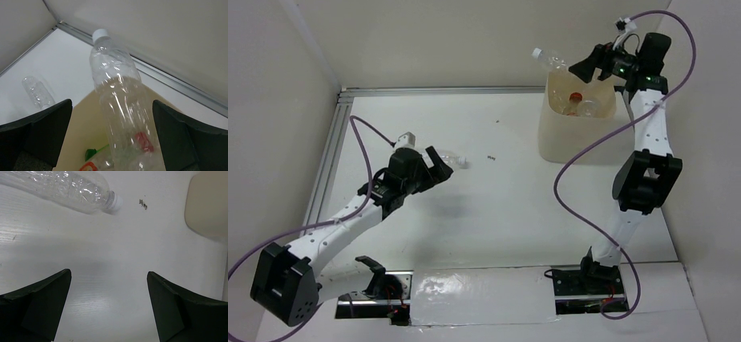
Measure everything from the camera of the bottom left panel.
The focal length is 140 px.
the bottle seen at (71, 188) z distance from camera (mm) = 218
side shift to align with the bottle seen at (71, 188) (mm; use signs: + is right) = -62
